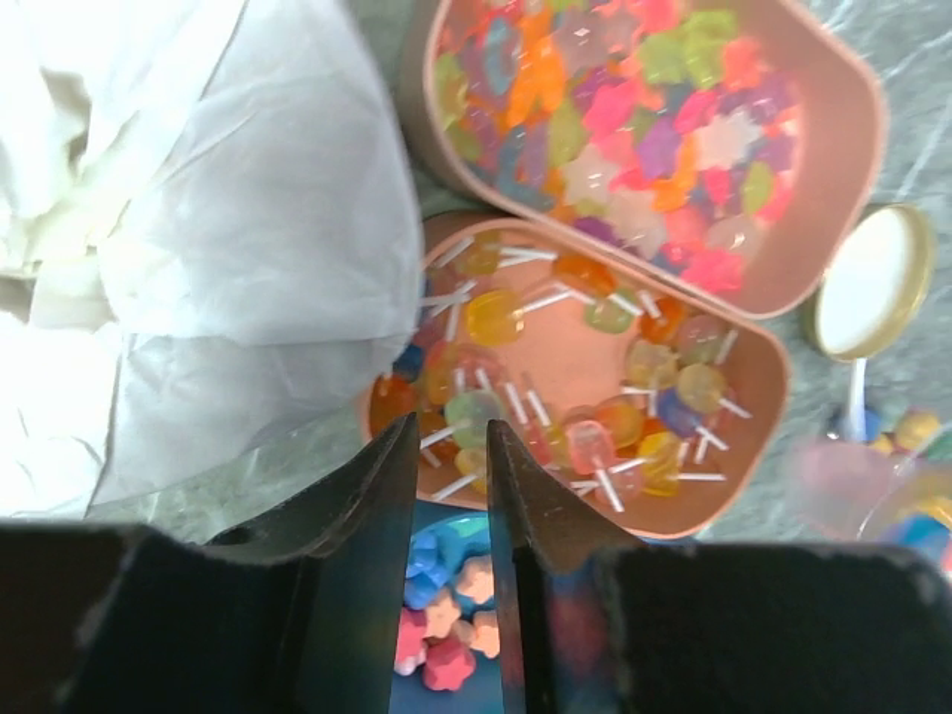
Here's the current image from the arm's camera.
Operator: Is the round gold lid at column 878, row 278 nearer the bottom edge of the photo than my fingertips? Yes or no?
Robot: No.
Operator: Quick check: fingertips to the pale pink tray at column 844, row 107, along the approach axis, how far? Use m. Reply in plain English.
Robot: In the gripper's forward direction, the gap from the tips to the pale pink tray at column 844, row 107 measures 0.147 m.
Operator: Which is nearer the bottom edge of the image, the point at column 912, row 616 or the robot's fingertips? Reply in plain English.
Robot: The point at column 912, row 616 is nearer the bottom of the image than the robot's fingertips.
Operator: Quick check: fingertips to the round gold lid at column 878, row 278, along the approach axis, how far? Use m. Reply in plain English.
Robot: In the gripper's forward direction, the gap from the tips to the round gold lid at column 878, row 278 measures 0.160 m.
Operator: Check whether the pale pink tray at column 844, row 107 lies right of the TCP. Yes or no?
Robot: Yes.
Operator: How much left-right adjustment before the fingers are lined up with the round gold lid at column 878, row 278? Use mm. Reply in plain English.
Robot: The left-right offset of the round gold lid at column 878, row 278 with respect to the end effector is 228 mm to the right.
